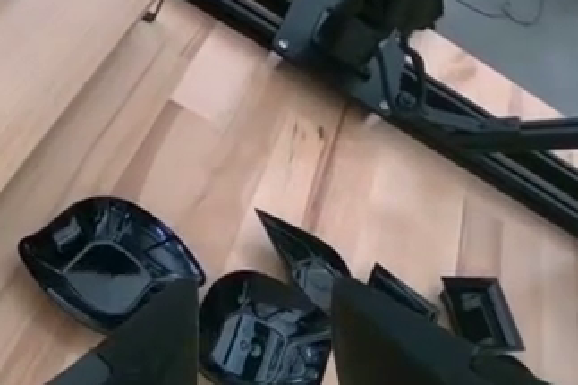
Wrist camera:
Q1. How much do I need to move up or down, in my own frame, to center the gripper on the plates at (x=255, y=355)? Roughly is fine. Spell it out.
A1. Fourteen centimetres down.

Q2. What distance separates the plates at (x=255, y=355) from the camera? Roughly is fine. Spell it out.
A2. Thirty-four centimetres.

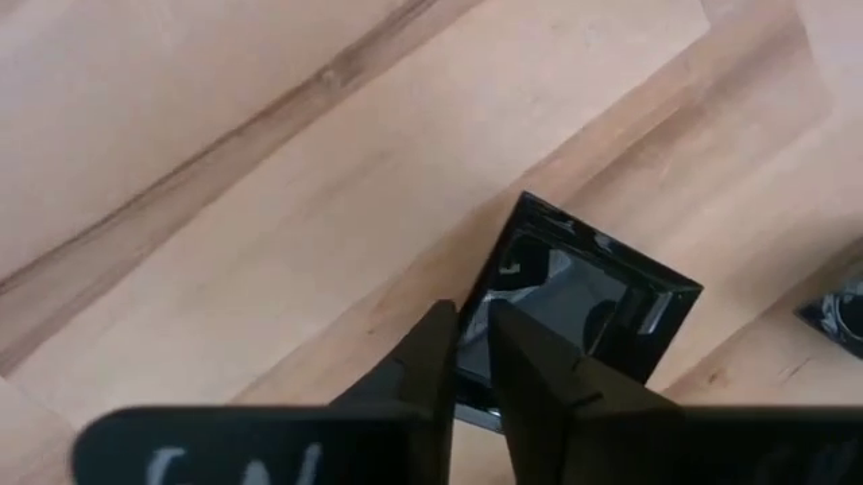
Q3. What distance separates the square plate at (x=580, y=303) from the camera? Roughly is fine. Spell it out.
A3. Eleven centimetres.

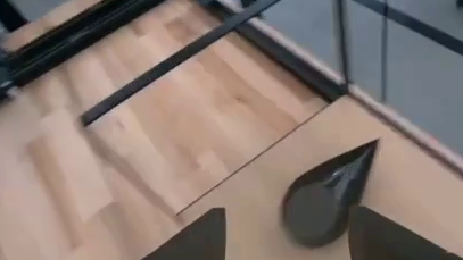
Q4. What distance separates the black teardrop at (x=327, y=198) from the camera? Roughly is fine. Spell it out.
A4. Twenty-eight centimetres.

